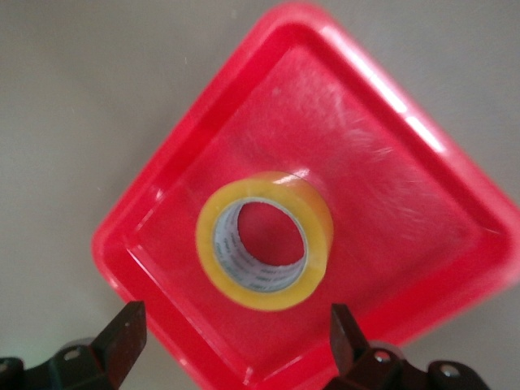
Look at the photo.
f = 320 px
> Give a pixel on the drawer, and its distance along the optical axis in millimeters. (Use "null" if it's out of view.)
null
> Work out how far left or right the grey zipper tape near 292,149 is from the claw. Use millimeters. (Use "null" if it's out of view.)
null
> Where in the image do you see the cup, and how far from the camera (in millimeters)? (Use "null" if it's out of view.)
null
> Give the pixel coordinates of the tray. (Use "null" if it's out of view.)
162,195
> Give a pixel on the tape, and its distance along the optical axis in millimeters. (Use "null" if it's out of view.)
264,240, 307 mm
